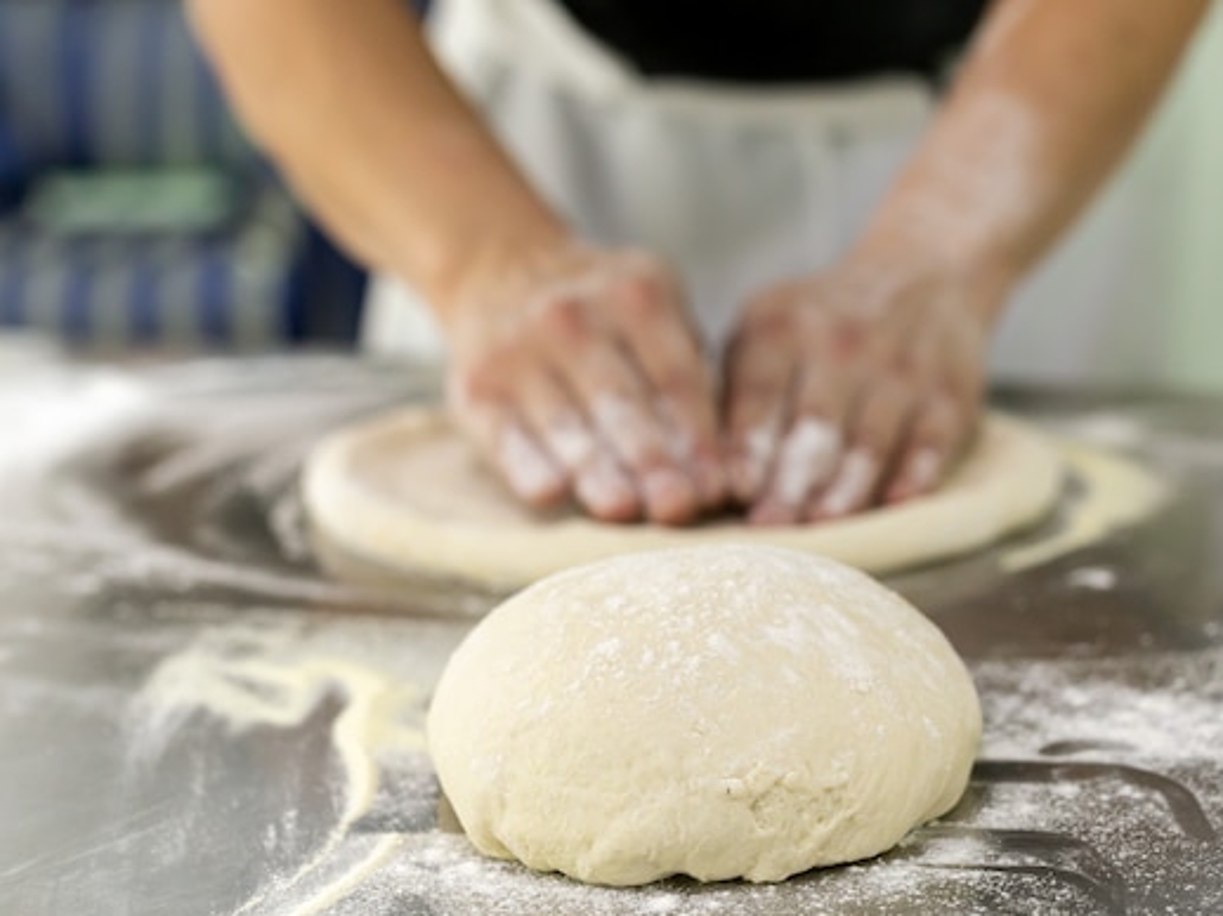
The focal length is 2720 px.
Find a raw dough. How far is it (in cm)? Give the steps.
Location: (515, 544)
Opposite edges: (310, 508), (1047, 508)
Apparent size = 1047 − 310 = 737 px
True size ≈ 27.6 cm
Depth = focal length × true size / apparent size = 2720 × 27.6 / 737 = 101.9 cm
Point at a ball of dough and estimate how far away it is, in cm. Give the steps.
Location: (702, 716)
Opposite edges: (433, 730), (976, 707)
Apparent size = √((976 − 433)² + (730 − 707)²) = 543 px
True size ≈ 15.6 cm
Depth = focal length × true size / apparent size = 2720 × 15.6 / 543 = 78.1 cm
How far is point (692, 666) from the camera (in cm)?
78.1
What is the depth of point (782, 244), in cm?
135.1
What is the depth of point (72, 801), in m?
0.807
